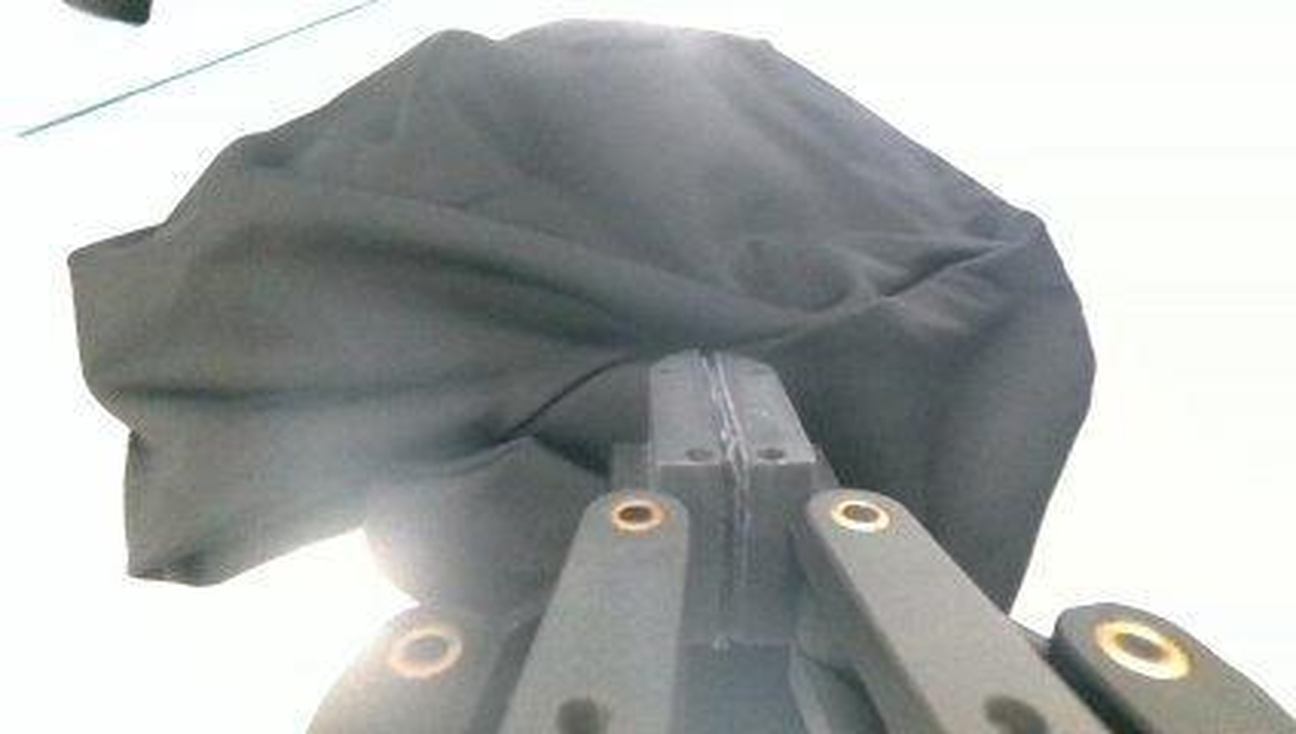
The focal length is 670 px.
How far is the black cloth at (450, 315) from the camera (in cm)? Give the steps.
Actual span ~ 25.5 cm
Endpoints: (77, 315), (1080, 315)
Span in pixels = 1080 - 77 = 1003 px
Distance from the camera = focal length * actual span / span in pixels = 670 * 25.5 / 1003 = 17.0 cm
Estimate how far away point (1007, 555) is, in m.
0.118
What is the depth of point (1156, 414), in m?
0.150
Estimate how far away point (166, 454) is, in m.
0.159
